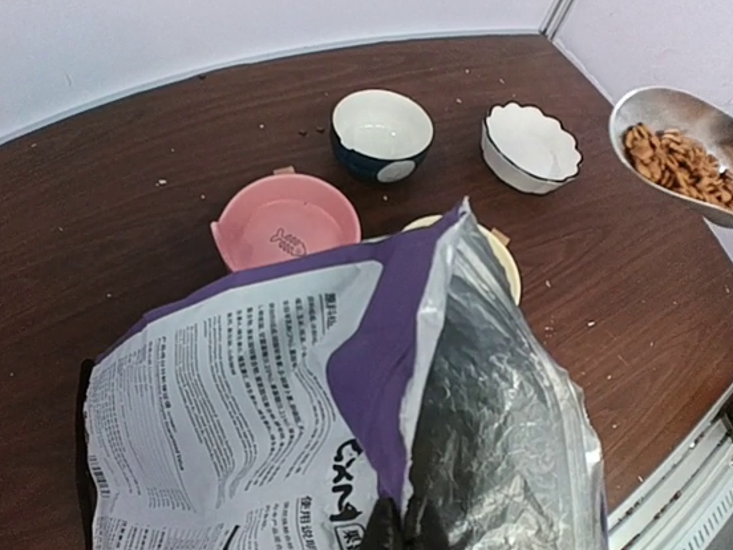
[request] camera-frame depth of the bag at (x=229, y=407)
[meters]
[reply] Approx. 0.187 m.
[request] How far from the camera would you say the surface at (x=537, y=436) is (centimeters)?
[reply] Approx. 14.0 cm.
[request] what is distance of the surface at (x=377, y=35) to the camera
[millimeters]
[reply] Approx. 655 mm.
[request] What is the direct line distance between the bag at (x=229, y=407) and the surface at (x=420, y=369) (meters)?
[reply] Approx. 0.113 m.
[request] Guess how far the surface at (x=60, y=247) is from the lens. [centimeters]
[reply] Approx. 40.1 cm.
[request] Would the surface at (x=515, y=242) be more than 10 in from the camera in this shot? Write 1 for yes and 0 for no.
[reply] 1
